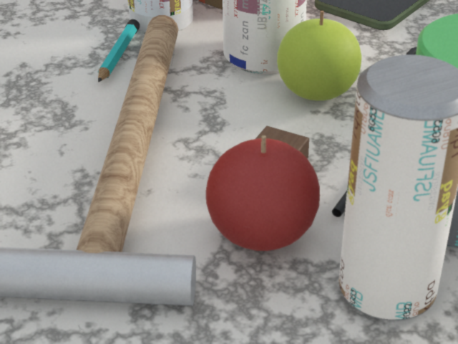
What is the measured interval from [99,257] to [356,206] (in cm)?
13.9

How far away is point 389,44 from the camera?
0.687 meters

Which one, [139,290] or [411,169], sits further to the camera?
[139,290]

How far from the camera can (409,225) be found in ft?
1.331

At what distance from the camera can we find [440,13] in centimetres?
73.0

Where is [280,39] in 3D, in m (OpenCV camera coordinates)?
(0.038, -0.098, 0.630)

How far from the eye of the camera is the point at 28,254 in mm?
456

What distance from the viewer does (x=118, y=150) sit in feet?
1.747

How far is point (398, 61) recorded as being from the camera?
401 mm

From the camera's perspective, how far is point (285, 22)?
62.4cm

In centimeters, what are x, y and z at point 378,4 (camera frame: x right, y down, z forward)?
(12.7, -14.2, 72.6)

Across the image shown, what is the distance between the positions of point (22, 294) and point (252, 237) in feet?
0.417

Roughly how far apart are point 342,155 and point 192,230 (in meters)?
0.122

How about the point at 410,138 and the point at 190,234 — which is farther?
the point at 190,234

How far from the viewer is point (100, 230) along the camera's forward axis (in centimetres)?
47.2

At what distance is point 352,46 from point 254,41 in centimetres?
7.7

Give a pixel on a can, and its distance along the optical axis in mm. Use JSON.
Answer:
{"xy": [400, 185], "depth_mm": 392}
